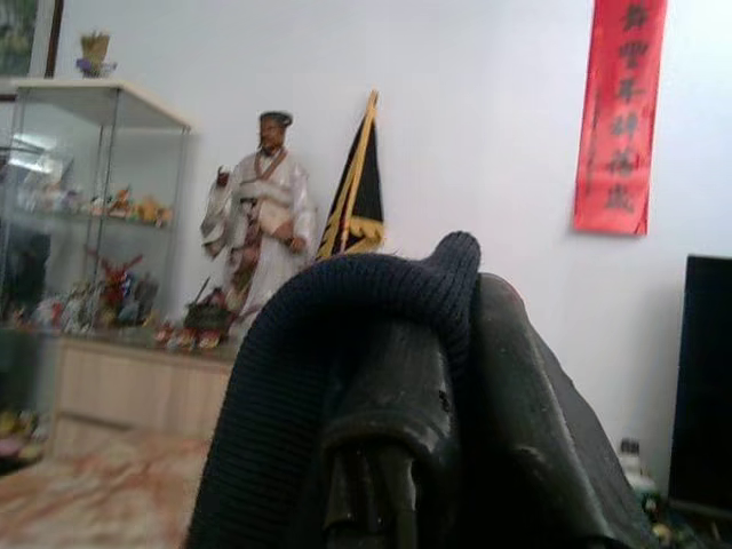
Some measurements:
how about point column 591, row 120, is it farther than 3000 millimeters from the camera Nope
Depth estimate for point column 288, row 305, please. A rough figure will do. 77 millimeters
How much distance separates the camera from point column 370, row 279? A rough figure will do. 70 millimeters
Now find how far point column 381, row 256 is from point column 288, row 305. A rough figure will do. 18 millimeters
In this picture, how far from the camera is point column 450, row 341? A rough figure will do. 69 millimeters
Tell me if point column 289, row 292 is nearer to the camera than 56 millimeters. Nope
